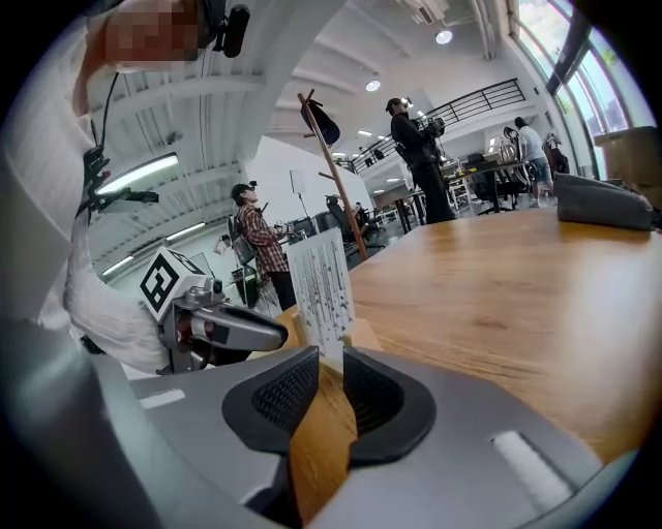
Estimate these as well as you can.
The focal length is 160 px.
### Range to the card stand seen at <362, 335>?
0.134 meters.

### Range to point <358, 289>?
0.342 meters.

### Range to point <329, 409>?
0.115 meters.

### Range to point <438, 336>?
0.145 meters.

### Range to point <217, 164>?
2.192 meters.

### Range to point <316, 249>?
0.149 meters.

